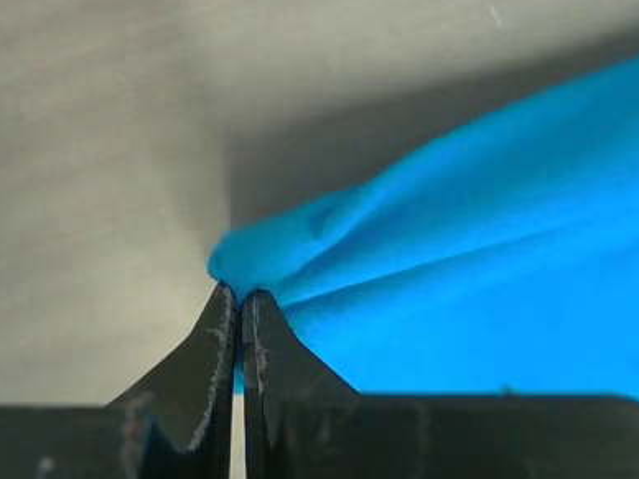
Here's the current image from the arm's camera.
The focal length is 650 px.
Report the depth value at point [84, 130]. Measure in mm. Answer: 203 mm
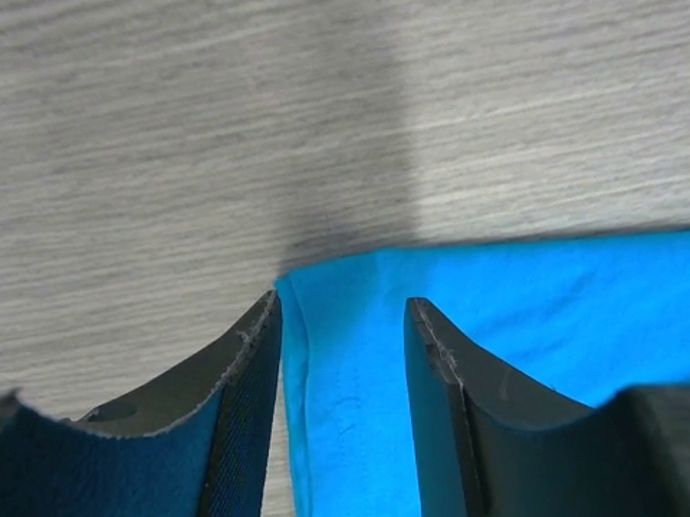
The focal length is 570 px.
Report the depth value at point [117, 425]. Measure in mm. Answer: 69 mm
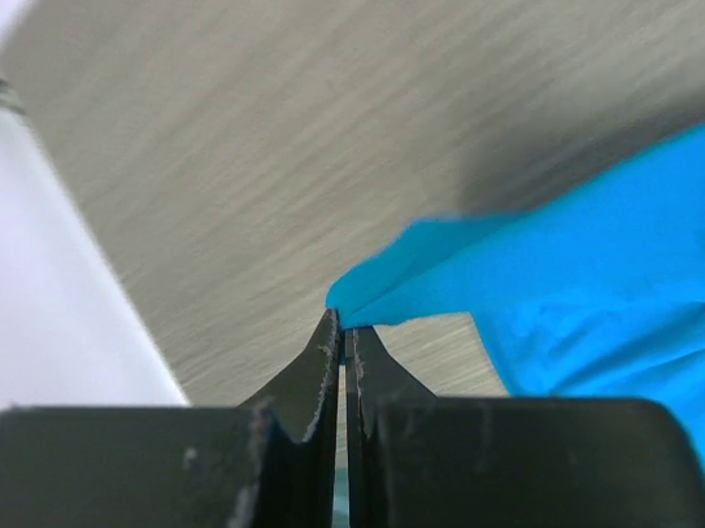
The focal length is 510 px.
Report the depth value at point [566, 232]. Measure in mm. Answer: 242 mm
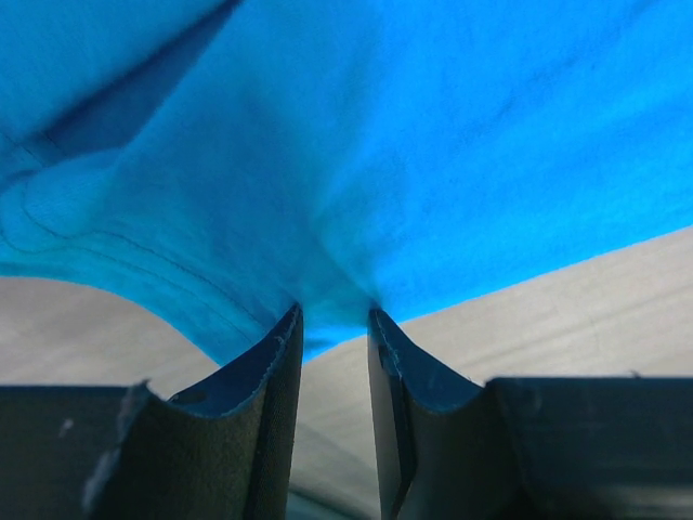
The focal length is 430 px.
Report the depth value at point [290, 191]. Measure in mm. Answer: 122 mm
